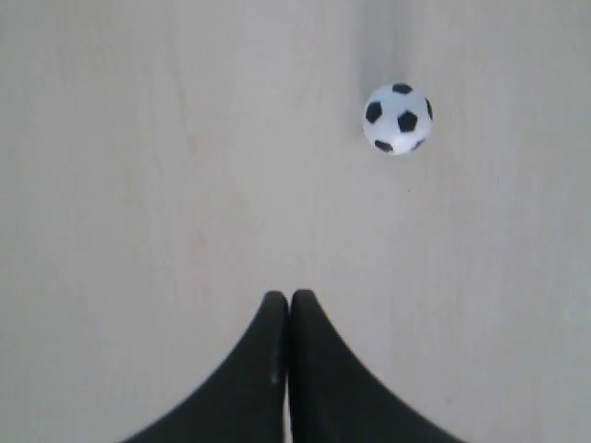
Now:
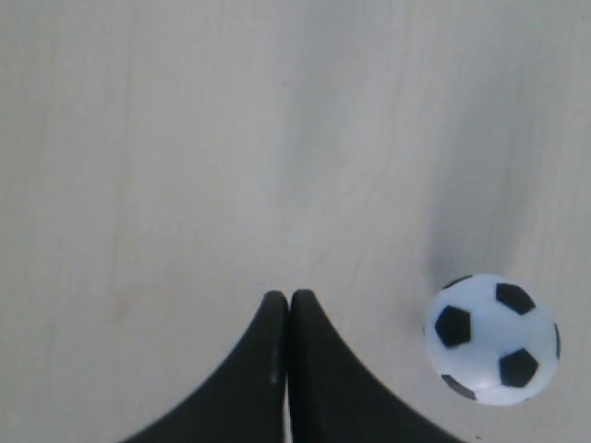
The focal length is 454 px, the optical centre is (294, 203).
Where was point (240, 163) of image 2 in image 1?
[243, 54]
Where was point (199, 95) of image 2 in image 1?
[211, 18]
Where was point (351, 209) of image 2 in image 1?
[312, 70]
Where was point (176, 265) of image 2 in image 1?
[220, 120]
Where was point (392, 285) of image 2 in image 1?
[345, 111]
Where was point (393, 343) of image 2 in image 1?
[352, 145]
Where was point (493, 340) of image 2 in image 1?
[393, 110]
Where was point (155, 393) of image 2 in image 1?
[225, 193]
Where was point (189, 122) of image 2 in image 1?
[209, 35]
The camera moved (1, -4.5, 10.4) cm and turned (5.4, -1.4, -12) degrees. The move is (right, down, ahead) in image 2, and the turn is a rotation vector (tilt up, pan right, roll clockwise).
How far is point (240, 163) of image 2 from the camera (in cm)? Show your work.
Match in image 1: (243, 54)
Lens distortion: small
Corrected for the turn = (243, 54) rotated by (-5.4, 1.4, 12) degrees = (282, 94)
Parallax in y = 94 − 163 = -69 px
Pixels from centre = 94 − 203 = -109 px
Depth = (focal length × move down − pixels from centre × move ahead) / parallax = (454 × (-4.5) − (-109) × 10.4) / (-69) = (-2043 − (-1133.6)) / (-69) = -909.4 / (-69) = 13.2 cm
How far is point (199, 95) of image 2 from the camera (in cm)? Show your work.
Match in image 1: (211, 18)
Lens distortion: small
Corrected for the turn = (211, 18) rotated by (-5.4, 1.4, 12) degrees = (259, 55)
Parallax in x = 259 − 199 = 60 px
Pixels from centre = 259 − 294 = -35 px
Depth = (focal length × move right − pixels from centre × move ahead) / parallax = (454 × 1 − (-35) × 10.4) / 60 = (454 − (-364)) / 60 = 818 / 60 = 13.6 cm
